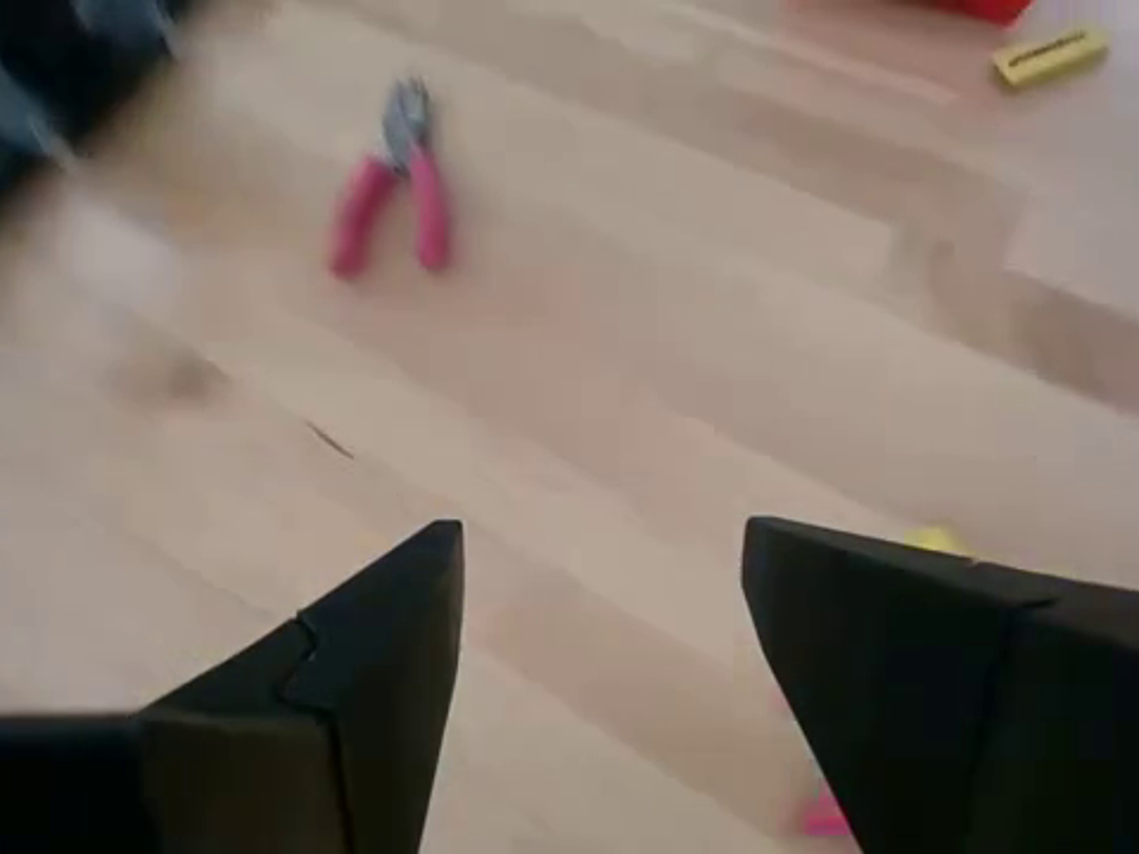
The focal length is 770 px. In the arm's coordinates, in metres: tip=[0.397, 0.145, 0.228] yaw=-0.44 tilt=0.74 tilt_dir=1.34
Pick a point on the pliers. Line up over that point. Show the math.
Pliers: pixel (430, 209)
Going straight down, the gripper lands at: (672, 664)
Gap right in the picture ≈ -0.116 m
Gap up in the picture ≈ 0.234 m
Picture right, in the arm's axes = (cos(yaw), sin(yaw)) = (cos(-0.44), sin(-0.44)) = (0.905, -0.426)
Picture up, in the arm's axes = (-sin(yaw), cos(yaw)) = (0.426, 0.905)
Move = gap right × picture right + gap up × picture up = -0.116 × (0.905, -0.426) + 0.234 × (0.426, 0.905) = (-0.005, 0.261) m
New position = tip + move = (0.397, 0.145) + (-0.005, 0.261) = (0.392, 0.406) m
Distance to move = √((-0.005)² + 0.261²) = 0.261 m
Lined up before moving (within 0.02 m)? 0.261 ≥ 0.02, so no
